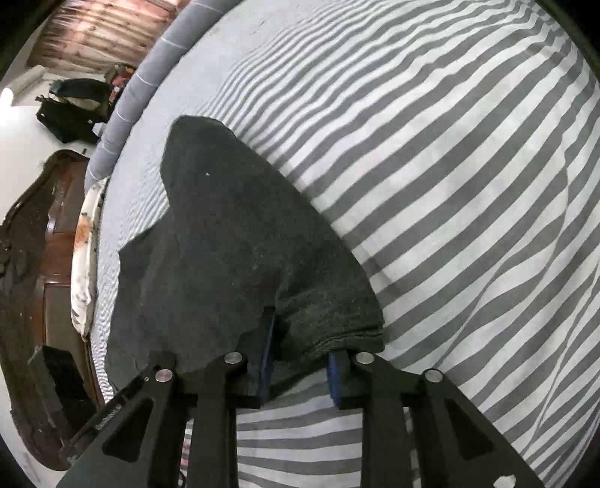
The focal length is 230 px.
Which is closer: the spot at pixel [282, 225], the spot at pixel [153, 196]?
the spot at pixel [282, 225]
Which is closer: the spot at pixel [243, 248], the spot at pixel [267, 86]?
the spot at pixel [243, 248]
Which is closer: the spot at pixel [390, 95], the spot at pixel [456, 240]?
the spot at pixel [456, 240]
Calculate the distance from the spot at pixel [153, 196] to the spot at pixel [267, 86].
22.0 cm
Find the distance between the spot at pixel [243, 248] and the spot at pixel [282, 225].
2.8 cm
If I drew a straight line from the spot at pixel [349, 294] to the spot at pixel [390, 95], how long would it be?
11.9 cm
